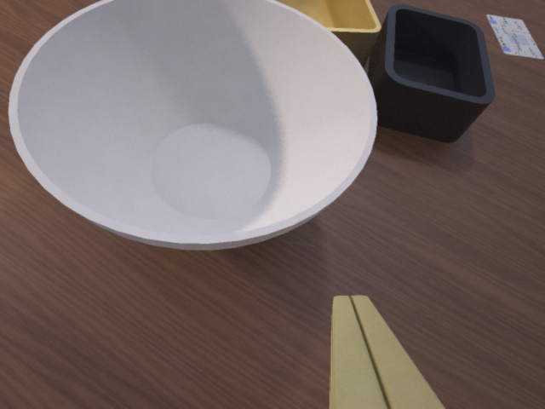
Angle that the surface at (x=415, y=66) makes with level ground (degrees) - 0 degrees
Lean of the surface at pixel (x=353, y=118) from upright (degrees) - 20 degrees
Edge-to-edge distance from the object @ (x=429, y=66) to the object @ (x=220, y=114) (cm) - 7.1 centimetres
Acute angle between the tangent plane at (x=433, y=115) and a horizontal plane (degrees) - 90 degrees
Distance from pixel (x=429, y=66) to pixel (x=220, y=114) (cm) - 25.2 centimetres
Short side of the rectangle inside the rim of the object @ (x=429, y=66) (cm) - 8.6 centimetres
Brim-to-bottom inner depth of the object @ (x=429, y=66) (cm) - 4.4 centimetres
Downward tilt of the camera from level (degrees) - 59 degrees
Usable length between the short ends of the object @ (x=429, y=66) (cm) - 11.5 centimetres
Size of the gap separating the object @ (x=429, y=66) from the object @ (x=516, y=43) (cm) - 9.5 centimetres
